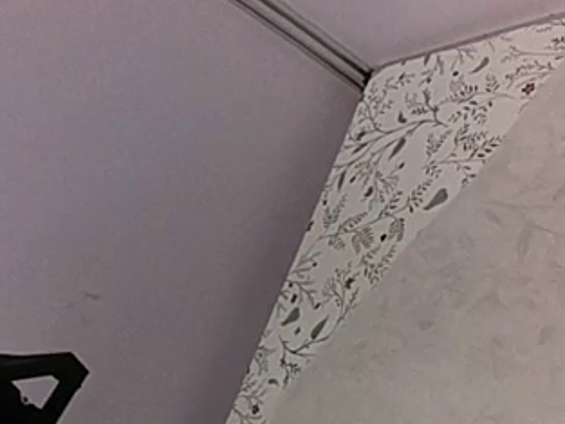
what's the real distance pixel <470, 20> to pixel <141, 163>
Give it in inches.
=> 16.7
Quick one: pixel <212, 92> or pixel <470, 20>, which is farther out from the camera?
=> pixel <212, 92>
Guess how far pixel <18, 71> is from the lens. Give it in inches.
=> 25.9
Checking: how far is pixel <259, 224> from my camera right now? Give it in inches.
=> 31.8
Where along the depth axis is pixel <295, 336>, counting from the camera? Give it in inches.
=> 27.0
